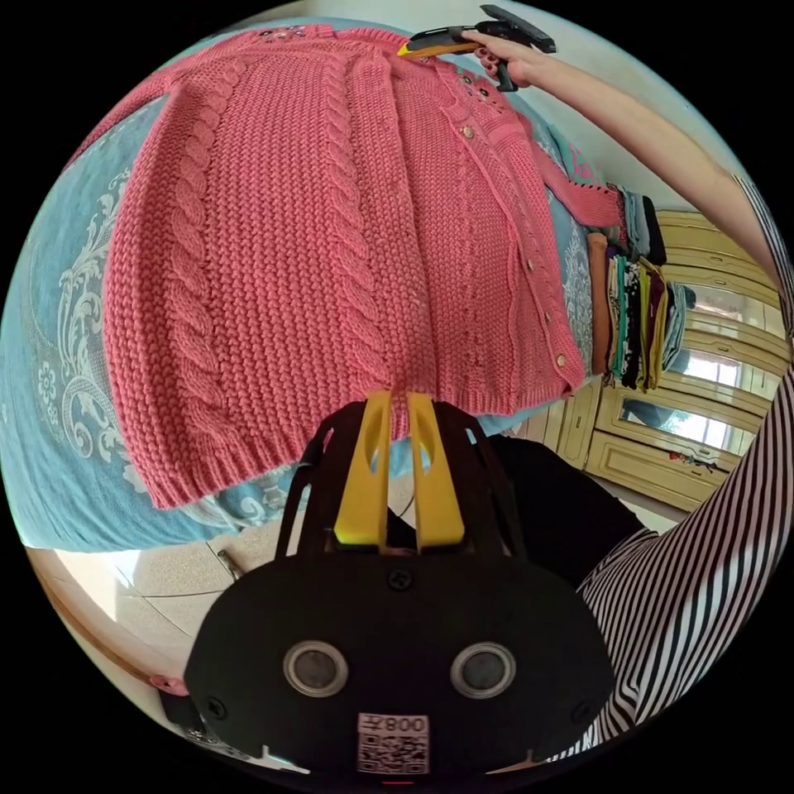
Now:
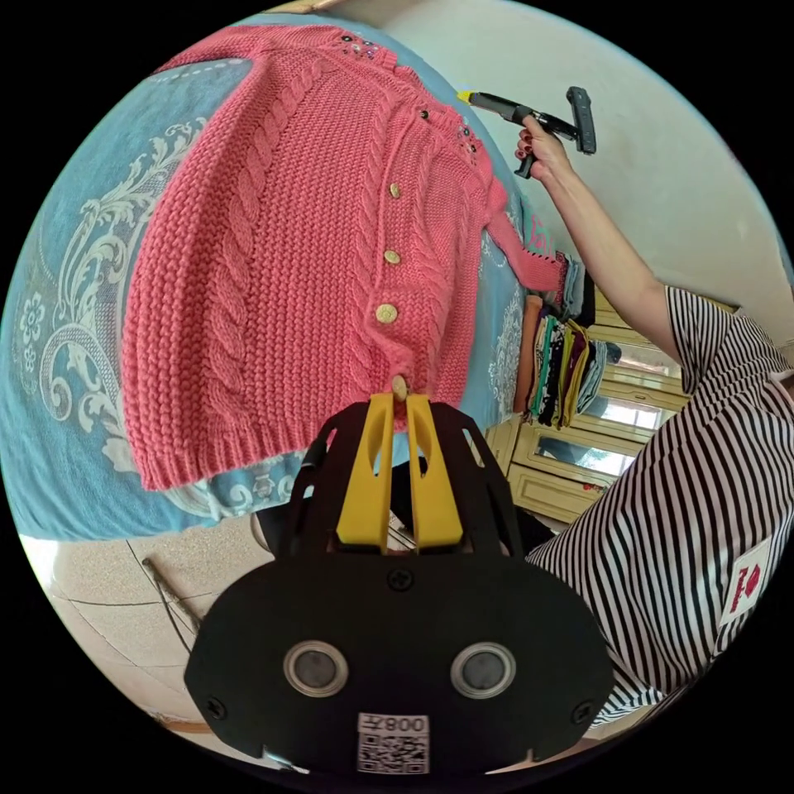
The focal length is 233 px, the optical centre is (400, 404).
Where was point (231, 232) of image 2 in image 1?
[178, 245]
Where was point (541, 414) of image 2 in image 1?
[624, 375]
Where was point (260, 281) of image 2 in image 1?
[221, 281]
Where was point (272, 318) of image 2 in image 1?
[242, 317]
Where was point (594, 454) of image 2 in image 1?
[678, 416]
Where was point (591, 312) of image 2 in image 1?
[661, 249]
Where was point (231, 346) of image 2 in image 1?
[202, 359]
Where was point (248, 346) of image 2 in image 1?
[220, 355]
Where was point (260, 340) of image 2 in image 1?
[233, 345]
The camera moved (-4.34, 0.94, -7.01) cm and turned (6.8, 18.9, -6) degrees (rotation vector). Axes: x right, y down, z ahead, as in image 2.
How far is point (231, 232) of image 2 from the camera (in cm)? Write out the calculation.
In image 1: (178, 245)
Lens distortion: too large to triangulate
Depth by eye ~ 12.5 cm
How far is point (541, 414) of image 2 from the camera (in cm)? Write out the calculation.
In image 1: (624, 375)
Lens distortion: too large to triangulate
Depth by eye ~ 82.9 cm
